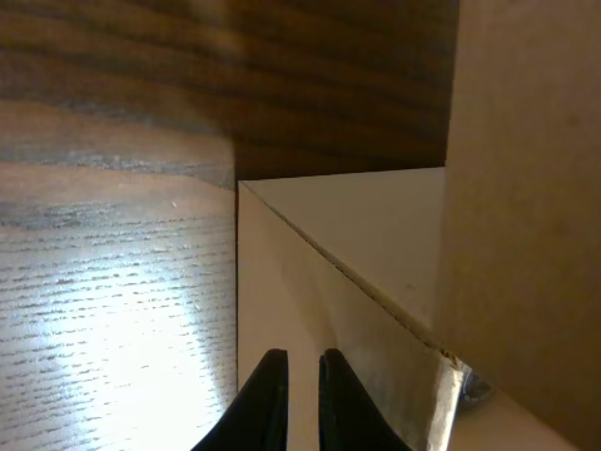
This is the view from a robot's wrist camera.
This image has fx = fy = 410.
### Which has the larger distance to the camera, the spot at <169, 85> or the spot at <337, 301>? Return JSON.
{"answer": "spot at <169, 85>"}

### Please tell me the depth of the spot at <38, 29> as seen from the camera. I need it in cm. Return JSON.
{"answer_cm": 10.6}

### The spot at <202, 36> or the spot at <127, 421>: which one is nearer the camera? Return JSON.
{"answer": "spot at <202, 36>"}

### How far away does the spot at <21, 316> sit from the point where this was shot, in cm? Return JSON.
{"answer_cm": 12.7}

